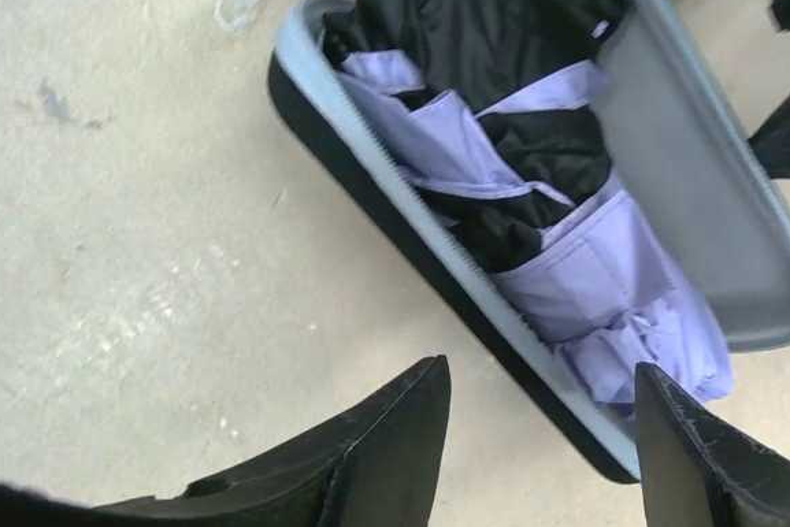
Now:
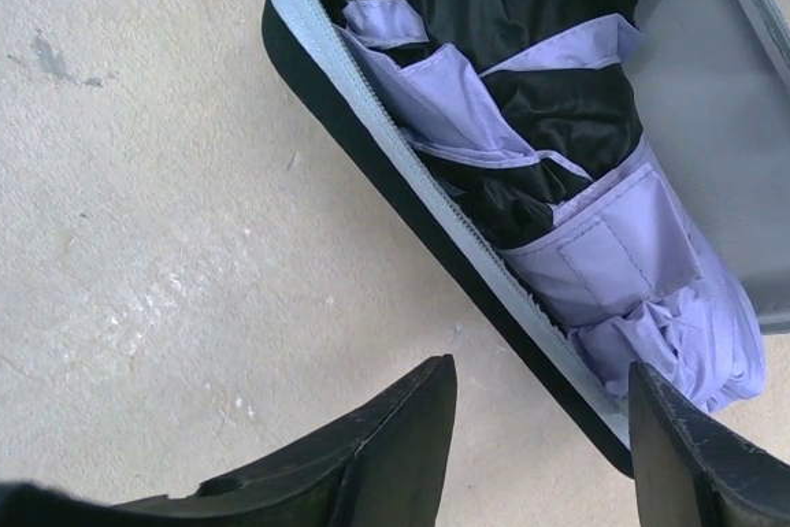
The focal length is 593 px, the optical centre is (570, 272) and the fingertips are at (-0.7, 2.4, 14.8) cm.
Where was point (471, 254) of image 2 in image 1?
[463, 279]
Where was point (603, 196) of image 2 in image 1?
[585, 220]
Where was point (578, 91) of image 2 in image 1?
[560, 129]
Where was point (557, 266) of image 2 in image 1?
[546, 285]
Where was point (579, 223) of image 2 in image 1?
[565, 245]
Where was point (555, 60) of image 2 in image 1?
[537, 103]
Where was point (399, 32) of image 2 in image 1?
[395, 81]
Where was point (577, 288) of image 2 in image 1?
[563, 304]
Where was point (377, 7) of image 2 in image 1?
[376, 59]
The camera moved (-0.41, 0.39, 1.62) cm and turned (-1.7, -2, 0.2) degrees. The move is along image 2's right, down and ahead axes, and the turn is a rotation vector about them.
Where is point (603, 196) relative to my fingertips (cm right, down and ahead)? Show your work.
In image 1: (585, 220)
Lens distortion: small
Without the rotation = (585, 220) rotated by (1.7, 2, -0.2) degrees = (606, 202)
Parallax in y = 202 − 196 = 6 px, too small to triangulate
Depth by eye ≈ 14.1 cm
Right of the camera = (x − centre x) × depth ÷ focal length = (603 − 570) × 14.1 ÷ 593 = 0.8 cm
Down from the camera = (y − centre y) × depth ÷ focal length = (196 − 272) × 14.1 ÷ 593 = -1.8 cm
Offset = (right, down, depth) − fingertips = (0.8, -1.8, 14.1) − (-0.7, 2.4, 14.8) = (1.5, -4.2, -0.7) cm
Would the fingertips close on that exact spot? no
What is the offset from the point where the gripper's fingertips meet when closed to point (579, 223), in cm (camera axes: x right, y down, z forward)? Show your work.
In image 1: (565, 245)
Lens distortion: small
Without the rotation = (565, 245) rotated by (1.7, 2, -0.2) degrees = (586, 227)
Parallax in x = 586 − 579 = 7 px, too small to triangulate
Depth by eye ≈ 14.2 cm
Right of the camera = (x − centre x) × depth ÷ focal length = (579 − 570) × 14.2 ÷ 593 = 0.2 cm
Down from the camera = (y − centre y) × depth ÷ focal length = (223 − 272) × 14.2 ÷ 593 = -1.2 cm
Offset = (right, down, depth) − fingertips = (0.2, -1.2, 14.2) − (-0.7, 2.4, 14.8) = (0.9, -3.6, -0.6) cm
Would the fingertips close on that exact spot? no
